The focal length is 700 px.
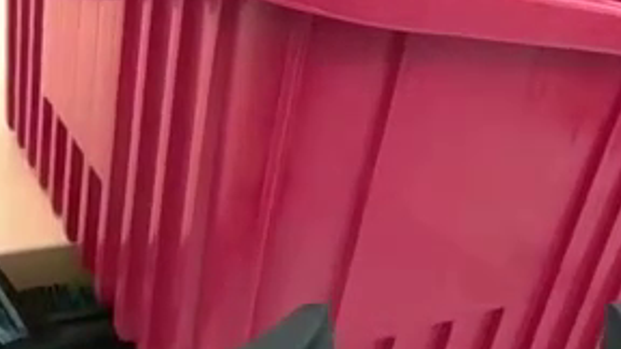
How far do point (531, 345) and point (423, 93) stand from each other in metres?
0.163

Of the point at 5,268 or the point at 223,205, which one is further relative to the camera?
the point at 5,268

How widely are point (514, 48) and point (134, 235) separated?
0.559 ft

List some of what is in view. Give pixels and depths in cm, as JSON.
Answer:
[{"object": "red bin", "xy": [419, 145], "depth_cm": 22.7}]

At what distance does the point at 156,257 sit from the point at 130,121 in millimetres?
60

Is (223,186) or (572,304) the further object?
(572,304)

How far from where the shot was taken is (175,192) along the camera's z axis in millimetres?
264

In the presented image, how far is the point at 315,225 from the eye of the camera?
22.3 cm

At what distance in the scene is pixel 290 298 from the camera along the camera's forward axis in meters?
0.233

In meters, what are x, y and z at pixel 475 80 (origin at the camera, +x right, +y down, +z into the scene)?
(0.054, -0.031, 0.226)

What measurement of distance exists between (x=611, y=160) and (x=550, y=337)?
0.102m

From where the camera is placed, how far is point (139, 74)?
278 mm

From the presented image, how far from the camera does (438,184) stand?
0.789ft

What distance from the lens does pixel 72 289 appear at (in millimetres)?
374

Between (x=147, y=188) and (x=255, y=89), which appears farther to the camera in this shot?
(x=147, y=188)

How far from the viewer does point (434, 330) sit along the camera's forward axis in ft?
0.917

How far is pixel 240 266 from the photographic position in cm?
23.2

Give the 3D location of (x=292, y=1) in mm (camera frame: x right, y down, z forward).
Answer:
(-4, -44, 182)
